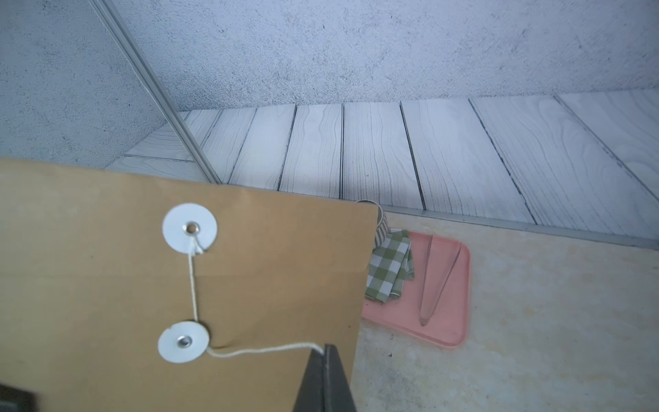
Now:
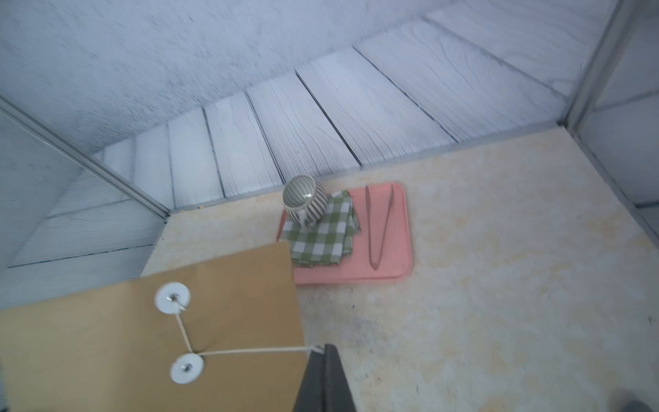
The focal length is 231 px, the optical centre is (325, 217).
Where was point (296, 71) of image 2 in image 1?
[400, 103]
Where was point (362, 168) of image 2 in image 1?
[425, 213]
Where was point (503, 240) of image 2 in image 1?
[577, 351]
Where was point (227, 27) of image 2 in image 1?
[351, 44]
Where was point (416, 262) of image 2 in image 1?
[471, 335]
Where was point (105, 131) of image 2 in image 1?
[199, 96]
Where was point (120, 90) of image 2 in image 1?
[229, 66]
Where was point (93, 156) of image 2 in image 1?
[179, 113]
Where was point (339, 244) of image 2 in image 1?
[388, 283]
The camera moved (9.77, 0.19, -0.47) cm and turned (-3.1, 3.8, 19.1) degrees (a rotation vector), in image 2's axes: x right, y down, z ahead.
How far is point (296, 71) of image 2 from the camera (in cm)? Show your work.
Match in image 1: (400, 103)
Lens distortion: small, but non-square pixels can throw off triangulation
Depth ~ 49.3 cm
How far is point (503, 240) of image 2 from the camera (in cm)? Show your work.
Match in image 1: (577, 351)
Lens distortion: small, but non-square pixels can throw off triangulation
Depth ~ 38.7 cm
